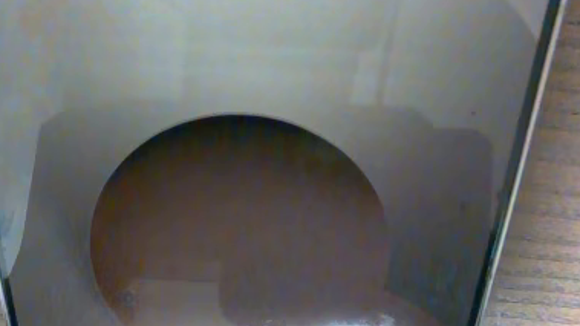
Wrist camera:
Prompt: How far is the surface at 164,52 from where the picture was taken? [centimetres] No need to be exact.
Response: 7cm

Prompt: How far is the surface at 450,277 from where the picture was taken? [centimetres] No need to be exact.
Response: 8cm

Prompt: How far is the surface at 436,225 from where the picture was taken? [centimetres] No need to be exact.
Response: 8cm

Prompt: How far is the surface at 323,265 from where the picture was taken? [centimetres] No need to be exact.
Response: 8cm

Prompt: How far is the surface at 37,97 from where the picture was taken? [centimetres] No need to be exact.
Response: 7cm

